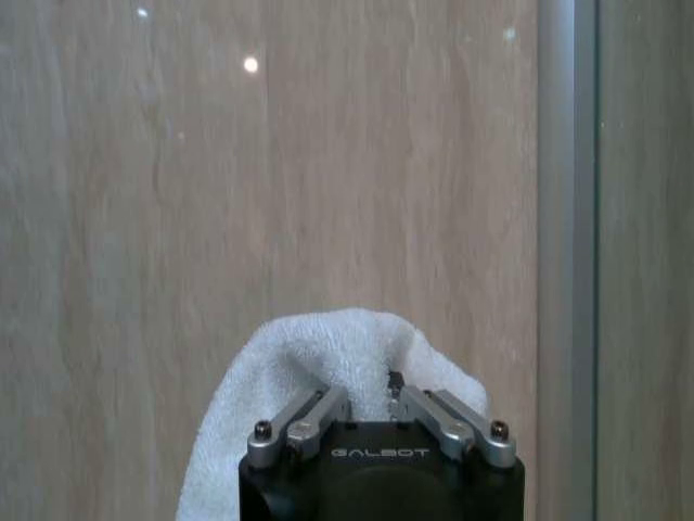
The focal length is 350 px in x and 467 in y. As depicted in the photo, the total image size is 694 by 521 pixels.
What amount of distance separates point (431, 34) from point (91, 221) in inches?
9.69

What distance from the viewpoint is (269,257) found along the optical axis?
238 millimetres

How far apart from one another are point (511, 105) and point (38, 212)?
321 millimetres

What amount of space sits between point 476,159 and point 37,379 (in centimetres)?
31.4

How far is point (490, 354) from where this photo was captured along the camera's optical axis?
10.03 inches

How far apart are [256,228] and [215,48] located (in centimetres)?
9.3

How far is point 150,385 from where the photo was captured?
234 millimetres

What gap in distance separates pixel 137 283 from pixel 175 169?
0.062m

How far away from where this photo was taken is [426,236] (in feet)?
0.811

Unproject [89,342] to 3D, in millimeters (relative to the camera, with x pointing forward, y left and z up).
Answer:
(229, 176, -36)

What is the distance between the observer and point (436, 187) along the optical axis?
0.811 feet

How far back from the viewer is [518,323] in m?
0.252

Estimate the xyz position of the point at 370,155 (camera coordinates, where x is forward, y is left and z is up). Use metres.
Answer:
(0.242, -0.009, 0.058)

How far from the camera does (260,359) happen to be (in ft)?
0.630

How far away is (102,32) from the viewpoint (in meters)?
0.226

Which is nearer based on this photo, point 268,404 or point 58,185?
point 268,404

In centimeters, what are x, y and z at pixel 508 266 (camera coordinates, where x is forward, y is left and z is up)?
(25.1, -10.7, 0.1)

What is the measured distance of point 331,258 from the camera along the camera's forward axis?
242mm

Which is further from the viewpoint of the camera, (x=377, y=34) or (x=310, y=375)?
(x=377, y=34)

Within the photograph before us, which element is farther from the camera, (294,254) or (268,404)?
(294,254)
